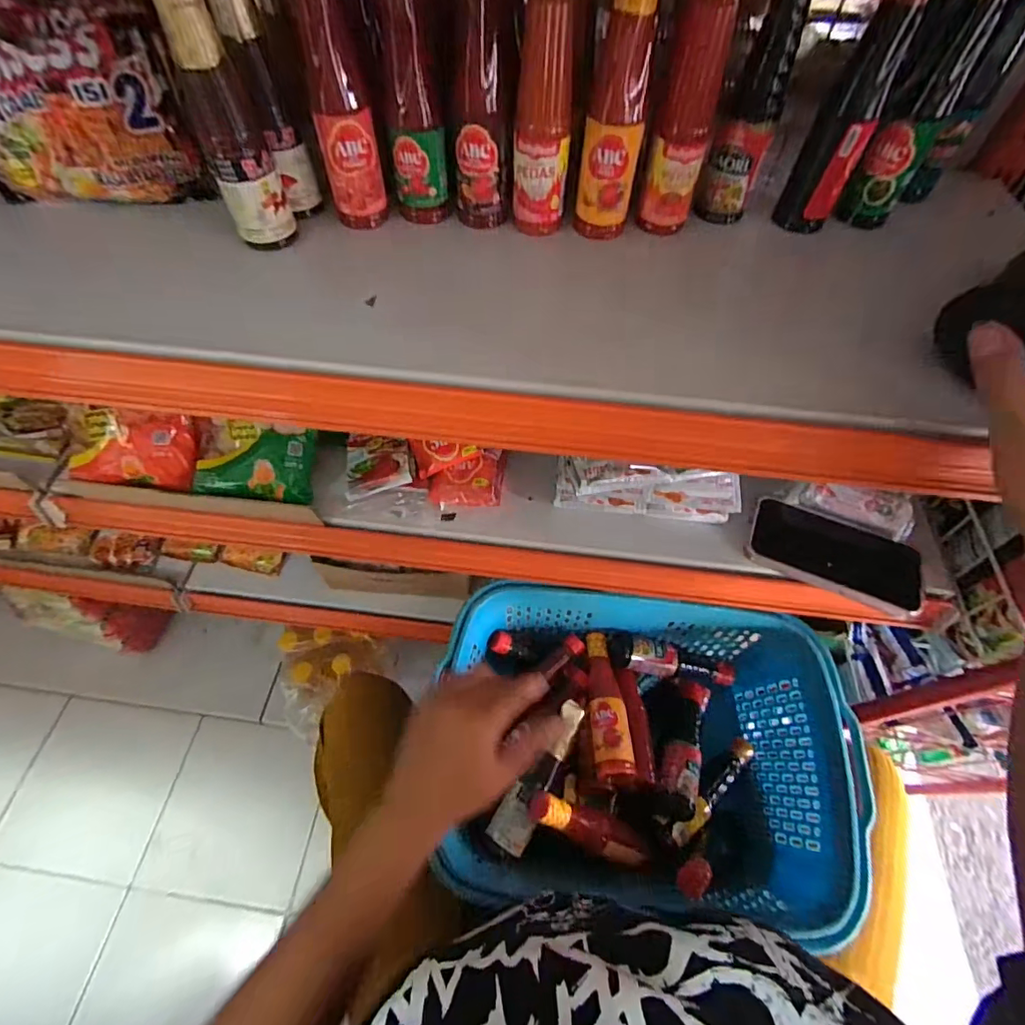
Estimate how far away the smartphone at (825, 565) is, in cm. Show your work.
Edges: (752, 525), (923, 589)
True size across the view ≈ 16.9 cm
Apparent size = √((923 − 752)² + (589 − 525)²) = 183 px
Focal length ≈ 500 px
Depth = focal length × true size / apparent size = 500 × 16.9 / 183 = 46.2 cm
